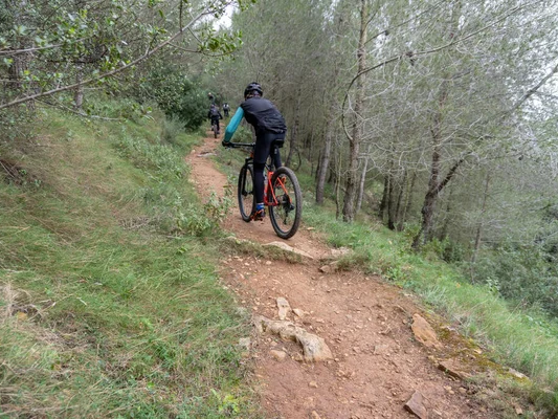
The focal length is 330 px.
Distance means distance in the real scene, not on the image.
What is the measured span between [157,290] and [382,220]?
2029 centimetres

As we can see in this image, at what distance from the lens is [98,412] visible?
144cm

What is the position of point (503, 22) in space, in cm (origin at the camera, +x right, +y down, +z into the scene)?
(422, -352, 622)

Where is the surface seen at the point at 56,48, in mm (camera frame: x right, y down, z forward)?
(-1633, -1176, 2354)

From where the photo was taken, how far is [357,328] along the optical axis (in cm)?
293

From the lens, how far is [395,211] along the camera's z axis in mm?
21265

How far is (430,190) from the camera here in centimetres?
942

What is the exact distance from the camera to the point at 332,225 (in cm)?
553

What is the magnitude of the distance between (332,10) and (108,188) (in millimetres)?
12104

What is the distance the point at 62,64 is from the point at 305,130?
1816 cm

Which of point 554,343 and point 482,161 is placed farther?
point 482,161

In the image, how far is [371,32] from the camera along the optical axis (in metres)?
7.36

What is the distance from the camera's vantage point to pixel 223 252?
3762mm

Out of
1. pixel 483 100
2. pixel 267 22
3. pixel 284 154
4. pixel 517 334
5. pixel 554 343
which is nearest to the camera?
pixel 517 334

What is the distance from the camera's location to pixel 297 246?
4333 millimetres

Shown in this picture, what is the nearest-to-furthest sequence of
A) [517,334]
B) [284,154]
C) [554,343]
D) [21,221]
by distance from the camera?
[21,221], [517,334], [554,343], [284,154]

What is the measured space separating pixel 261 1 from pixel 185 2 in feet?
46.7

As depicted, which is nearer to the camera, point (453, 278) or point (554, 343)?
point (554, 343)

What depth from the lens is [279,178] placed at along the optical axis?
14.4 feet

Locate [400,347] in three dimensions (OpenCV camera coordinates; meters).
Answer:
(1.01, 1.15, 2.74)

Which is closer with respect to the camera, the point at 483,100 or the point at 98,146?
the point at 98,146

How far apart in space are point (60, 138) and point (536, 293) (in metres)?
10.7

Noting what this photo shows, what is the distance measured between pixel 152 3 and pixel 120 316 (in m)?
2.25
